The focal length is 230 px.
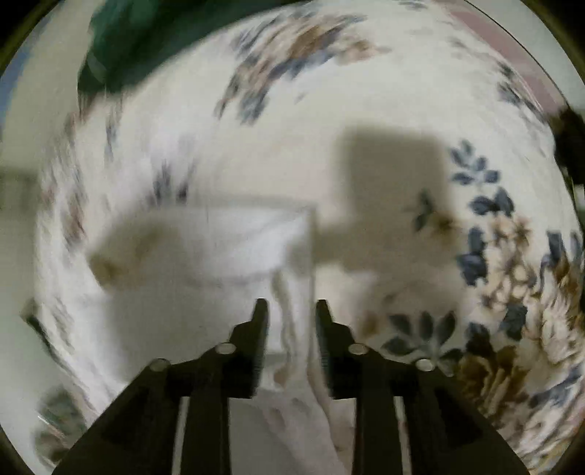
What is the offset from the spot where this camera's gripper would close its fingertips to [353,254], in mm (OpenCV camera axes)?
(52, -32, 59)

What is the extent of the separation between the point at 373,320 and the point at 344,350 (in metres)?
0.115

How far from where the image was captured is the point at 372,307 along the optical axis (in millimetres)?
182

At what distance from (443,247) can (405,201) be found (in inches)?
2.15

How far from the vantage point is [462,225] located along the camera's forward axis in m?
0.164

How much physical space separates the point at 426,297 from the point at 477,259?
6.5 cm

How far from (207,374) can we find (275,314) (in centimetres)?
13.6

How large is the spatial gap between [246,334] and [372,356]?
0.053m

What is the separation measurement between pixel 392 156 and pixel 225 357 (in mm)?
206

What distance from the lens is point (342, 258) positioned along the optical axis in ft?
0.626

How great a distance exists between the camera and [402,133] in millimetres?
181

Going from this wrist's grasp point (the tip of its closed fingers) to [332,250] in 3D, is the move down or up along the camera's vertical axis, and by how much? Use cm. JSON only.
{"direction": "up", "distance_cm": 3.5}

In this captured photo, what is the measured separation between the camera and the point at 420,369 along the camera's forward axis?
0.066 metres

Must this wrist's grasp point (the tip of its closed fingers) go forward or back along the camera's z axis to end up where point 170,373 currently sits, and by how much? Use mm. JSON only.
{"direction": "back", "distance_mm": 66}

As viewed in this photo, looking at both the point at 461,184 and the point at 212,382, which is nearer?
the point at 212,382

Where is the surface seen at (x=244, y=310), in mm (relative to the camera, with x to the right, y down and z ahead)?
(-45, 59, 207)

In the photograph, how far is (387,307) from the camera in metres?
0.179

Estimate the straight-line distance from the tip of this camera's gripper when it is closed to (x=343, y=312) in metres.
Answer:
0.076

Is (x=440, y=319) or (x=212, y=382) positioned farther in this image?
(x=440, y=319)

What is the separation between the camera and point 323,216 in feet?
0.646

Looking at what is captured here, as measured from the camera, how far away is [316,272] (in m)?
0.195

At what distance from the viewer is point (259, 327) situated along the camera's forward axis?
0.315ft

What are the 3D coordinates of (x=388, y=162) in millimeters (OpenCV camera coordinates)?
(90, -80, 183)

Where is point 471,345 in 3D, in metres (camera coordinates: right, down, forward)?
(0.177, 0.095, 0.151)

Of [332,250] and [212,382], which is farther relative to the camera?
[332,250]
